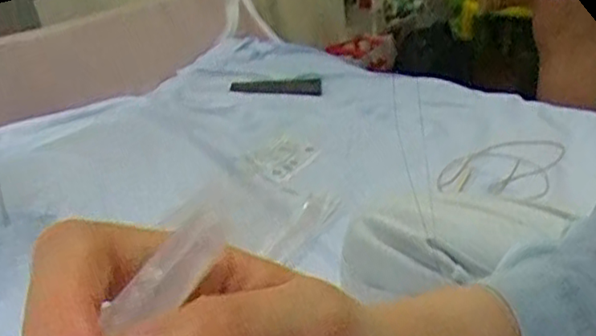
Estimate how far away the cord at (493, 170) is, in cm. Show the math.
Edge pixels: (437, 177), (549, 177)
True size ~ 14.6 cm
Size in the image = 549 - 437 = 112 px
Focal length ~ 630 px
Depth = focal length * true size / size in the image = 630 * 14.6 / 112 = 82.1 cm
